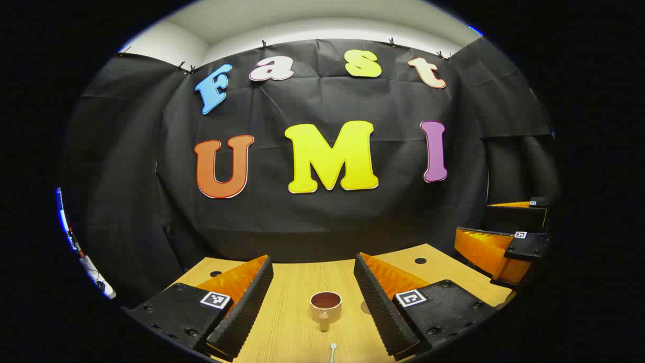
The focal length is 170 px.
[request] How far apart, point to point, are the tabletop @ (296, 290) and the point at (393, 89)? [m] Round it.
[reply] 1.19 meters
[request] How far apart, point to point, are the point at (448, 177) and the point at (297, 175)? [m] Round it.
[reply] 0.77 meters
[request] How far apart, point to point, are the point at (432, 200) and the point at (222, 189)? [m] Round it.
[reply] 1.06 meters
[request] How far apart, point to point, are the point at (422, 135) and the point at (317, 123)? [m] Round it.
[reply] 0.56 meters
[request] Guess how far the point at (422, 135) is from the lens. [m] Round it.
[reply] 0.76 meters
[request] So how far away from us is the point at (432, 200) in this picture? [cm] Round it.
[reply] 75 centimeters
